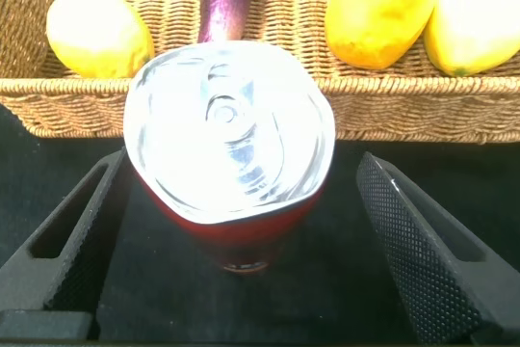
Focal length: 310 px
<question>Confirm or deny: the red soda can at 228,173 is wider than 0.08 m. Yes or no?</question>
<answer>no</answer>
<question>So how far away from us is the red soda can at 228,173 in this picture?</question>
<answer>approx. 81 mm</answer>
